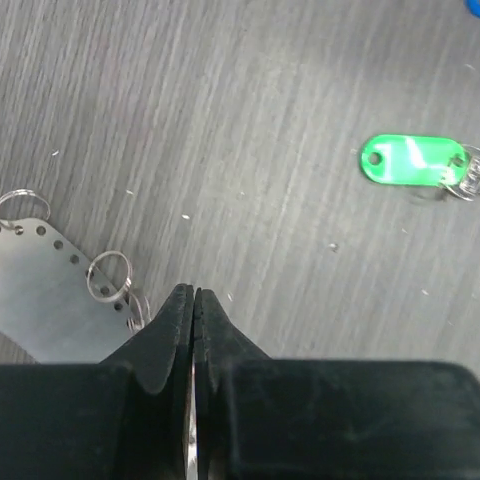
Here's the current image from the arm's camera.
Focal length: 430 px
[request] Judging by the image, how wide do you think the green key is in metres?
[reply] 0.022 m
[request] Please tell me the depth of the green key as seen from the camera. (in metres)
[reply] 0.196 m
[request] Longest visible extent of the green key in metres?
[reply] 0.051 m
